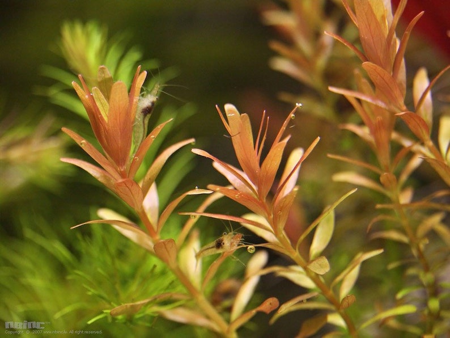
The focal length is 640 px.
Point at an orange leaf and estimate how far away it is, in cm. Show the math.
Location: (385, 84)
Edges: (366, 62), (404, 109)
Span in pixels = √((404 − 366)² + (109 − 62)²) = 60 px
Real span ≈ 1.1 cm
Depth = focal length × real span ÷ span in pixels = 640 × 1.1 ÷ 60 = 11.7 cm
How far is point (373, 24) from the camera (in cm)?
11.2
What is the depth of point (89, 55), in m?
0.160
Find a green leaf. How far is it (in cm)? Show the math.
Location: (390, 313)
Edges: (360, 326), (415, 306)
Span in pixels = √((415 − 360)² + (326 − 306)²) = 59 px
Real span ≈ 1.1 cm
Depth = focal length × real span ÷ span in pixels = 640 × 1.1 ÷ 59 = 11.9 cm
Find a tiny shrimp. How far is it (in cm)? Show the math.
Location: (224, 245)
Edges: (195, 254), (253, 245)
Span in pixels = √((253 − 195)² + (254 − 245)²) = 59 px
Real span ≈ 1.1 cm
Depth = focal length × real span ÷ span in pixels = 640 × 1.1 ÷ 59 = 11.9 cm
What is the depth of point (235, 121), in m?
0.106
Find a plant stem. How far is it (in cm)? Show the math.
Location: (319, 284)
Edges: (279, 235), (357, 335)
Span in pixels = √((357 − 279)² + (335 − 235)²) = 127 px
Real span ≈ 2.3 cm
Depth = focal length × real span ÷ span in pixels = 640 × 2.3 ÷ 127 = 11.6 cm
